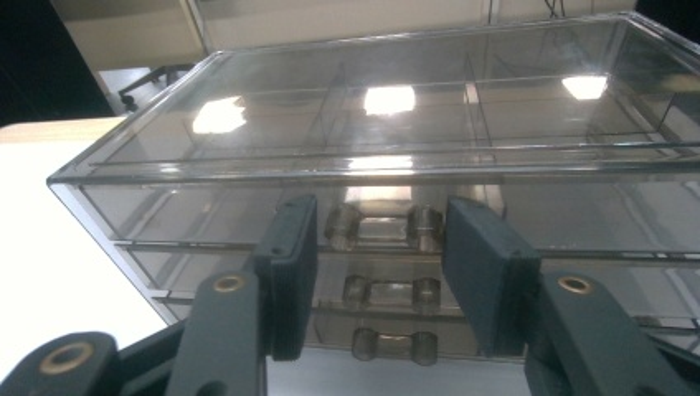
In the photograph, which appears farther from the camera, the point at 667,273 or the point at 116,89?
the point at 116,89

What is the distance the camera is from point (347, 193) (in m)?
0.098

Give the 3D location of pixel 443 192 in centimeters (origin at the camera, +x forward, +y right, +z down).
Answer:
(9.4, 2.4, -0.2)

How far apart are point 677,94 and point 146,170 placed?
17.6cm

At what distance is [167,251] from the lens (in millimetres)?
144

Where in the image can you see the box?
(372, 124)

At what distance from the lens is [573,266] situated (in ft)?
0.320

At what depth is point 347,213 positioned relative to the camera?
0.097 m

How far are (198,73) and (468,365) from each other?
0.670ft

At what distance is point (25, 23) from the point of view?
999mm

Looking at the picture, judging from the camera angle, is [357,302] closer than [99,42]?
Yes

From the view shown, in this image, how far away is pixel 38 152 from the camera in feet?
1.282

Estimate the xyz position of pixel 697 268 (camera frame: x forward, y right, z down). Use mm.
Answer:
(93, 90, 18)

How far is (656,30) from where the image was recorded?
161 mm

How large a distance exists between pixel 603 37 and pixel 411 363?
18.4cm

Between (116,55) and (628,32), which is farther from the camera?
(116,55)

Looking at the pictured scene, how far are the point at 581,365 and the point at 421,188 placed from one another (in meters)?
0.052

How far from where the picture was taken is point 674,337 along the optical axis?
0.357ft
